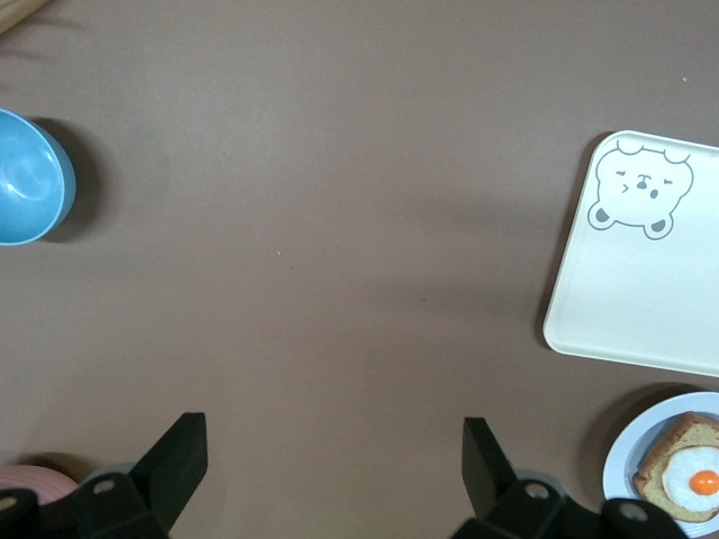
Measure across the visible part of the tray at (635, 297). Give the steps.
Actual span ≈ 27.3 cm
Opposite edges: (629, 363), (662, 137)
Span in the image = √((662 - 629)² + (363 - 137)²) = 228 px
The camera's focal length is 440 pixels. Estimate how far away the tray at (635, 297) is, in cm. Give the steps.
Distance from the camera = focal length · actual span / span in the image = 440 · 27.3 / 228 = 52.7 cm
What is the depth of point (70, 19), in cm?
44.3
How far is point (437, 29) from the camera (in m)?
0.454
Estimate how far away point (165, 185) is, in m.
0.485
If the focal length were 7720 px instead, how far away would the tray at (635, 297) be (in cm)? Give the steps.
Distance from the camera = focal length · actual span / span in the image = 7720 · 27.3 / 228 = 924.4 cm
